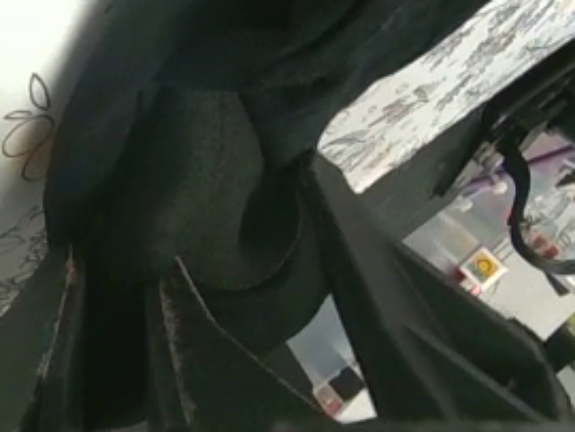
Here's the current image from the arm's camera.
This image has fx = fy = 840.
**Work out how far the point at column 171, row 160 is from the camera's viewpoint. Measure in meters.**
It's 0.140 m away.

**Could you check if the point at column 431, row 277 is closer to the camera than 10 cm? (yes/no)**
No.

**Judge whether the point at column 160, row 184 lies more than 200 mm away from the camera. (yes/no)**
No.

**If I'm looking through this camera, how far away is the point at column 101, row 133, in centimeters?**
Roughly 13.3 cm from the viewpoint.

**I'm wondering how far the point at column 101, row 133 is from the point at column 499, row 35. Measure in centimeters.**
roughly 20.1 cm

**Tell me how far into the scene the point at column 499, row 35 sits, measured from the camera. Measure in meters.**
It's 0.300 m away.

